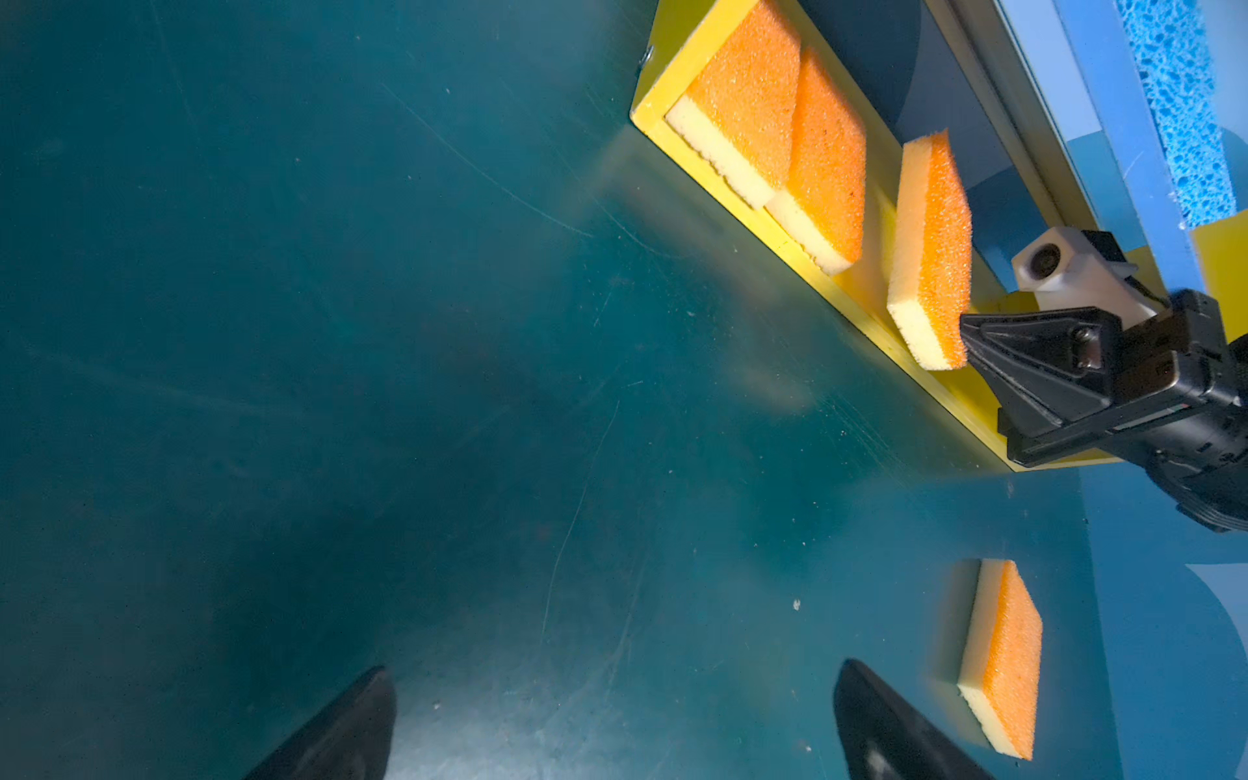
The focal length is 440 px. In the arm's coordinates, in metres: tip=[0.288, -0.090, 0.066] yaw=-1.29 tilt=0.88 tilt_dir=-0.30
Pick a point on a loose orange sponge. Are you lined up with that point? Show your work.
Loose orange sponge: pixel (1005, 661)
Going straight down, the gripper lands at: (510, 629)
Error right in the picture ≈ 0.364 m
Error up in the picture ≈ -0.057 m
Picture right, in the arm's axes = (cos(yaw), sin(yaw)) = (cos(-1.29), sin(-1.29)) = (0.277, -0.961)
Picture up, in the arm's axes = (-sin(yaw), cos(yaw)) = (0.961, 0.277)
Move = error right × picture right + error up × picture up = 0.364 × (0.277, -0.961) + (-0.057) × (0.961, 0.277) = (0.046, -0.366) m
Goal = tip + move = (0.288, -0.090) + (0.046, -0.366) = (0.334, -0.456) m
Distance to move = √(0.046² + (-0.366)²) = 0.369 m
Lined up (within 0.02 m)? 0.369 ≥ 0.02, so no
